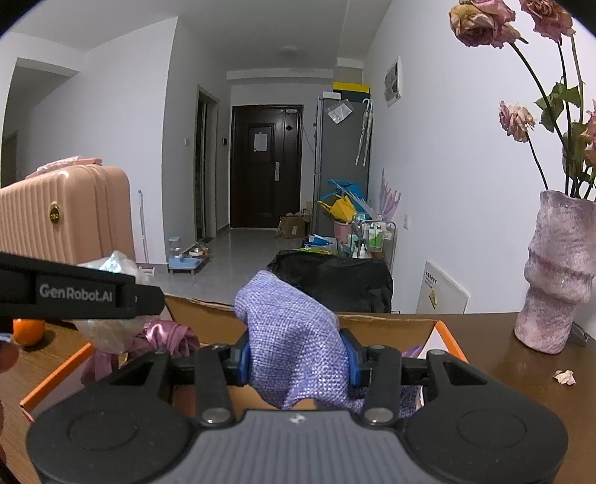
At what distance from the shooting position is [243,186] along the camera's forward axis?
4484 millimetres

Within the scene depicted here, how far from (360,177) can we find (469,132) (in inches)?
75.62

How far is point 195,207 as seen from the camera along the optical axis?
3311mm

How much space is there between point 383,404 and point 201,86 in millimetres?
3779

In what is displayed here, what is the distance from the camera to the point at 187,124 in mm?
2655

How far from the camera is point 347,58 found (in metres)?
2.742

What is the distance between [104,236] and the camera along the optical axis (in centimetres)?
32.3

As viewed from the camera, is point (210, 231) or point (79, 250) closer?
point (79, 250)

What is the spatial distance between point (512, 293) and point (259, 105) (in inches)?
179.16

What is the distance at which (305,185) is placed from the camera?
4493mm

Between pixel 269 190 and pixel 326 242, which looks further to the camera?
pixel 269 190

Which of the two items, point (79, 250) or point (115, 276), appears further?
point (79, 250)

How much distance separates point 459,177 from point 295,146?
3.749m

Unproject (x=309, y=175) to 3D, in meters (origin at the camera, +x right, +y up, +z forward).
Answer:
(0.180, 1.547, 4.437)

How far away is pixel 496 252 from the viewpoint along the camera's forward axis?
0.737 meters

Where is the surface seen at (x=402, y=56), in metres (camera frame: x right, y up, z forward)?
(0.726, 1.482, 1.410)

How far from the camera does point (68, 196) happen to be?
0.821 feet
